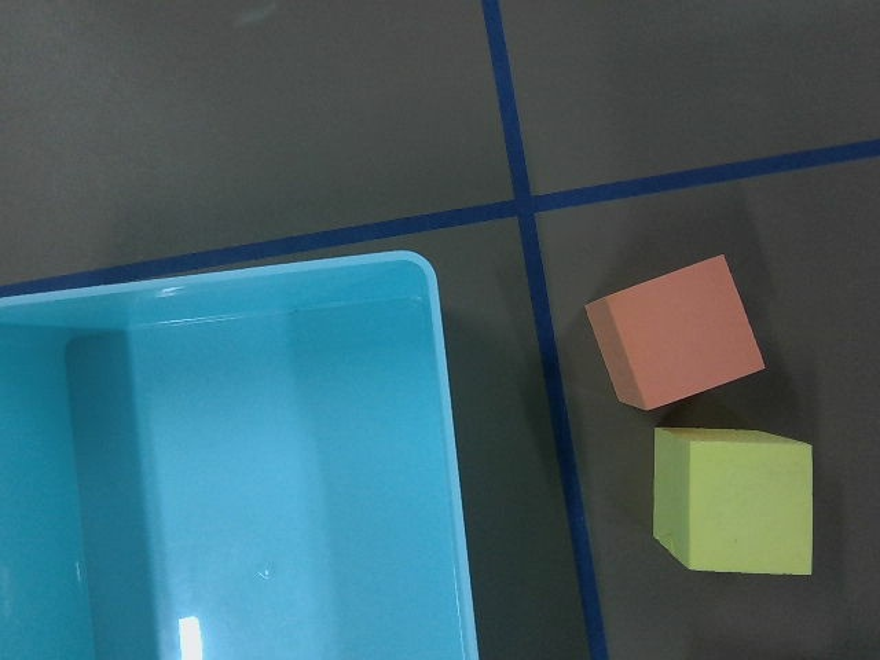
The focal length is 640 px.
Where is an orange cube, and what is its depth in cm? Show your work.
Pixel: (674, 333)
Opposite edges: (654, 280), (695, 392)
Span in pixels = sqrt((695 - 654)^2 + (392 - 280)^2) = 119 px
Actual span: about 6.0 cm
Distance = focal length * actual span / span in pixels = 640 * 6.0 / 119 = 32.3 cm
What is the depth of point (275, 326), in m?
0.384
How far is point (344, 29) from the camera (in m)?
0.386
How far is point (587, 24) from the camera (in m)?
0.381
